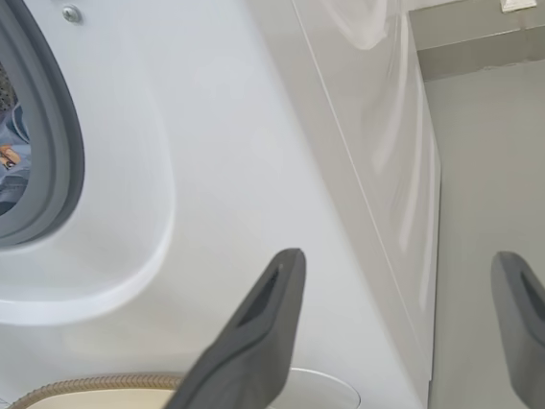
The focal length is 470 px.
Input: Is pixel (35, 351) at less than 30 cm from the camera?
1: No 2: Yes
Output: 1
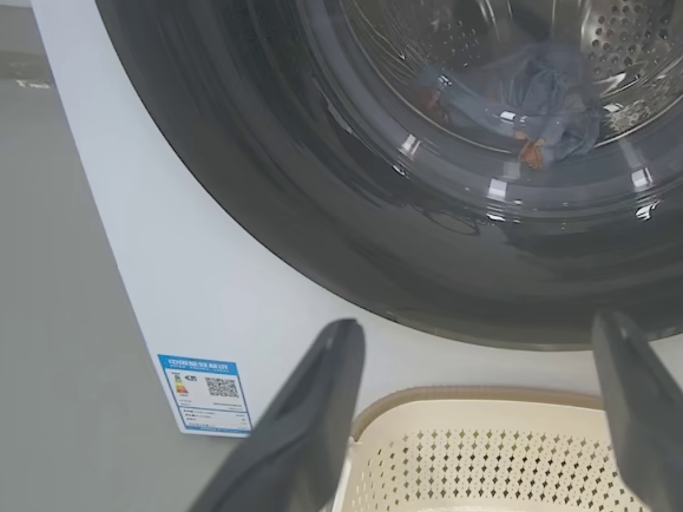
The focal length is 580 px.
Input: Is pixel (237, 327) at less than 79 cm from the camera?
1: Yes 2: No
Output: 1
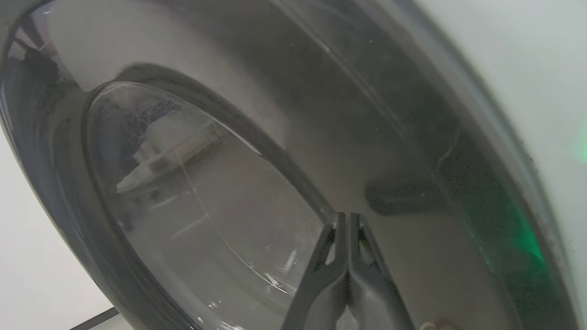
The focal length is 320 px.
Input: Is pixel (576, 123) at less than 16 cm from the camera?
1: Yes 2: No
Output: 1
